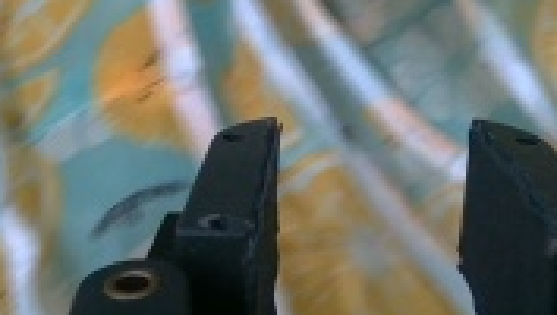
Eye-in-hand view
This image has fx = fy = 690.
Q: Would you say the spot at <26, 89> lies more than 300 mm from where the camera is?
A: no
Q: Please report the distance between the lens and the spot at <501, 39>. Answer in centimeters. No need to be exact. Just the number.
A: 22
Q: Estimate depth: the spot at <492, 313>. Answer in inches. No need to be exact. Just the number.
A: 4
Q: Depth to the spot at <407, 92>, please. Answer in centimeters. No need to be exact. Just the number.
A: 22
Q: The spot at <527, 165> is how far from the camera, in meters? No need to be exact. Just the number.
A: 0.09
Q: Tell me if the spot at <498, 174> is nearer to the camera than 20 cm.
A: yes
